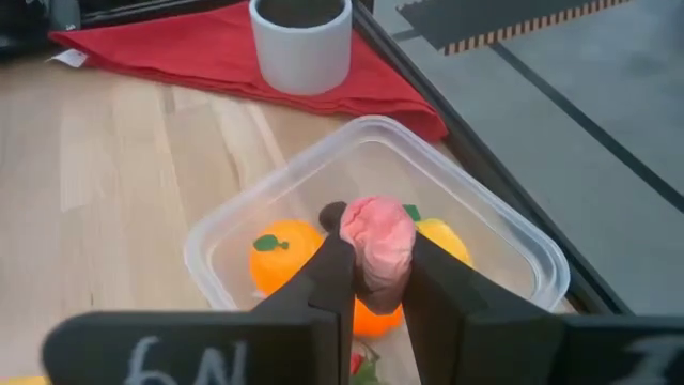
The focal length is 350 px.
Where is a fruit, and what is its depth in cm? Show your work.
Location: (289, 242)
Edge pixels: (252, 278), (307, 224)
Span in pixels = √((307 - 252)² + (278 - 224)²) = 77 px
True span ≈ 4.8 cm
Depth = focal length × true span / span in pixels = 350 × 4.8 / 77 = 21.8 cm
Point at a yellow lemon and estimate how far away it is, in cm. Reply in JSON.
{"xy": [433, 228], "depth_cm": 23.4}
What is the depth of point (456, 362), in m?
0.063
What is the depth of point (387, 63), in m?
0.381
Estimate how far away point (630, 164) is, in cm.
138.9
